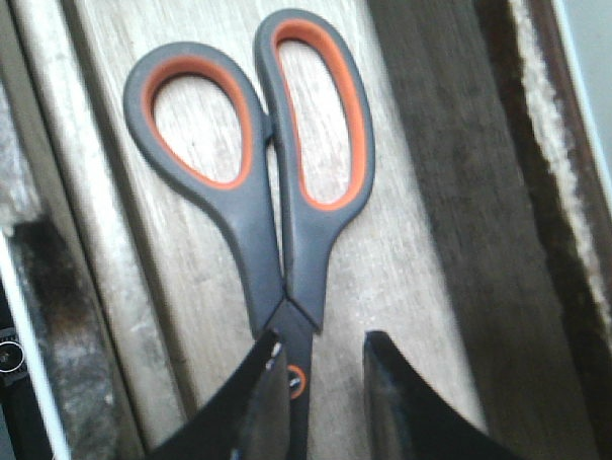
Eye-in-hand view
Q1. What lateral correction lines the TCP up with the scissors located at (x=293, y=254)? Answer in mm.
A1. left: 11

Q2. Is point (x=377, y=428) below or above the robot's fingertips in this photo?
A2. below

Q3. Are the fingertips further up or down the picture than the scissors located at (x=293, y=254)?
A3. down

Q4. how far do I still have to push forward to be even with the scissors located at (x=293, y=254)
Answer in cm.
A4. 4.6

